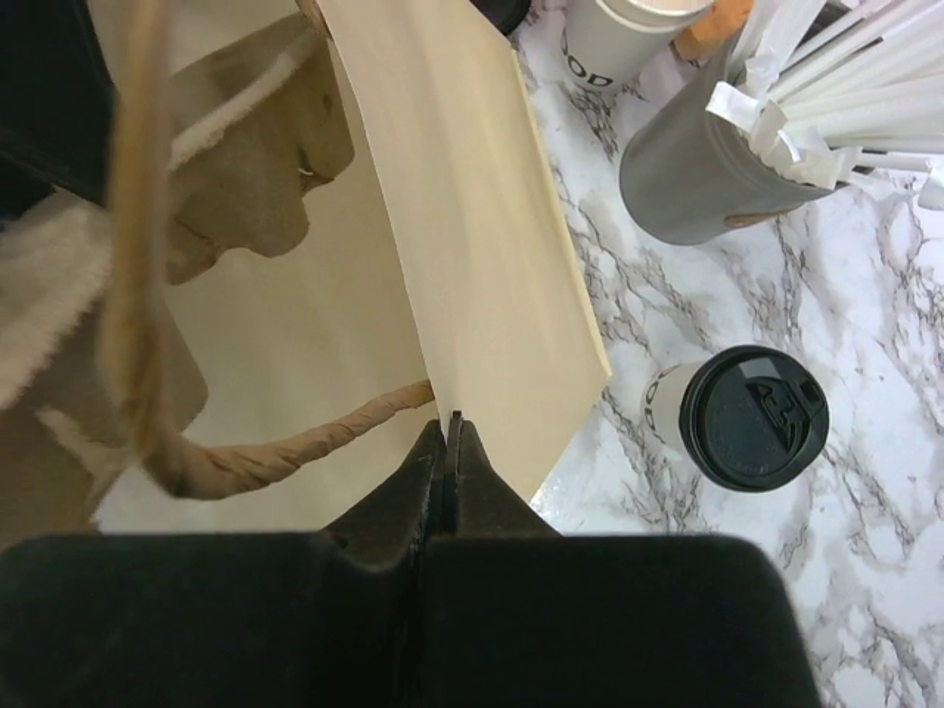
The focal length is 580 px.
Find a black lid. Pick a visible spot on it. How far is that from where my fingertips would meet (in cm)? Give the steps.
Where the fingertips would meet: at (452, 433), depth ≈ 14.9 cm
Black lid: at (755, 412), depth ≈ 34.5 cm
Ahead = object depth - fingertip depth = 34.5 - 14.9 = 19.6 cm
Right of the fingertips ≈ 17.4 cm
Down from the fingertips ≈ 1.3 cm
Straight-line distance = √(ahead² + right² + down²) = √(19.6² + 17.4² + 1.3²) = 26.2 cm
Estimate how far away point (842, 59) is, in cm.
31.9
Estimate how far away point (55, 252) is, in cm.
12.2
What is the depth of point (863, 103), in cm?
30.7
